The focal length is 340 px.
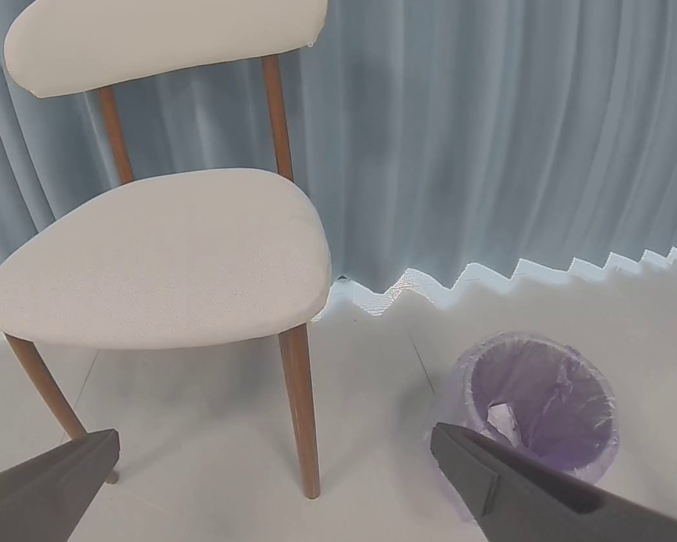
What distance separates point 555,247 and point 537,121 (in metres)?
0.42

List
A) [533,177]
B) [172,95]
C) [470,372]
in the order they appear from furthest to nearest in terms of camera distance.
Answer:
[533,177], [172,95], [470,372]

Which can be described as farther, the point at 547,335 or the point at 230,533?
the point at 547,335

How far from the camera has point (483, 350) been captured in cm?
48.0

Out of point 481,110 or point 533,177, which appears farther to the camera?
point 533,177

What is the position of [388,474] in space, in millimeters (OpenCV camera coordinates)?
(100, 361, 556)

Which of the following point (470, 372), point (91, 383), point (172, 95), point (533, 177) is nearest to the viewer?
point (470, 372)

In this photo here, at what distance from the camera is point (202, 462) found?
1.797ft

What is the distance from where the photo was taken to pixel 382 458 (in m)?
0.58

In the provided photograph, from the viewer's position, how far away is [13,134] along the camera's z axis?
46.9 centimetres

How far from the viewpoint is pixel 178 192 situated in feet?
1.49

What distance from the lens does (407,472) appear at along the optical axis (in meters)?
0.56

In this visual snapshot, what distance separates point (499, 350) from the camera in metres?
0.49

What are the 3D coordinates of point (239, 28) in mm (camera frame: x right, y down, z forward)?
(-123, -337, 389)

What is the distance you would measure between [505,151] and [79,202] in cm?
104.3

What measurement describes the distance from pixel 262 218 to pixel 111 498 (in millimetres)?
587

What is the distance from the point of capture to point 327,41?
1.907ft

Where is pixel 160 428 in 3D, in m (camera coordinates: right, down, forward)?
(-0.356, 0.331, 0.592)

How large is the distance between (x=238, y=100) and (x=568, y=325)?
39.09 inches

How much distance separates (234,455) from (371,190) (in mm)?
622

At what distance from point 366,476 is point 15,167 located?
3.139 ft

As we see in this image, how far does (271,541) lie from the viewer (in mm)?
448

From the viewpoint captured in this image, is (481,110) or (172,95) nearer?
(172,95)
